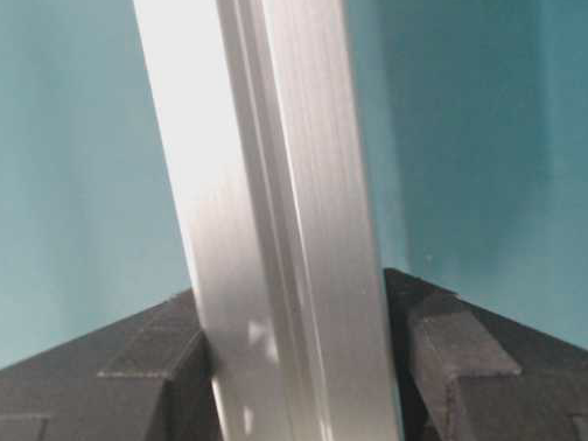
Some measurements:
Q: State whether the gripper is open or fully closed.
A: open, fingers apart
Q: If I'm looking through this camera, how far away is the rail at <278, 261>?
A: Approximately 114 mm
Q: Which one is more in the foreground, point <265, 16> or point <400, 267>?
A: Point <265, 16>
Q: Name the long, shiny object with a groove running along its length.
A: a metal rail
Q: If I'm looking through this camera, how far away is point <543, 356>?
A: Approximately 95 mm
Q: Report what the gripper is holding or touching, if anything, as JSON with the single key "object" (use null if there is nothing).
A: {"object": "silver metal rail"}
